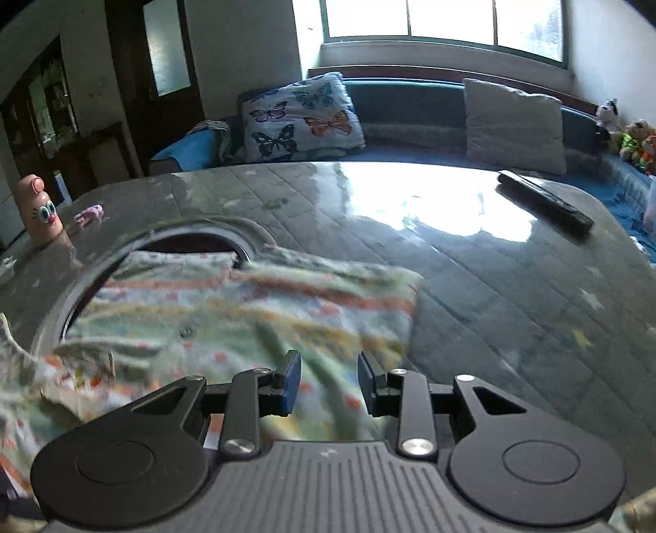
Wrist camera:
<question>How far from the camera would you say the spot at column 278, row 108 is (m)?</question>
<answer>1.413 m</answer>
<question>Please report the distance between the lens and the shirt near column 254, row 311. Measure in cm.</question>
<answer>23.5 cm</answer>
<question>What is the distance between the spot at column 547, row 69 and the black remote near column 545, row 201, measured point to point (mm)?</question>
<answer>2433 mm</answer>
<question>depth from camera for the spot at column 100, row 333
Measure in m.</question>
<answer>0.234 m</answer>
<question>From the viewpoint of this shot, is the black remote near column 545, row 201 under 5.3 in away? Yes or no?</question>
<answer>No</answer>
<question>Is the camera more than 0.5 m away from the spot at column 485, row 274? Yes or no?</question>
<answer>No</answer>
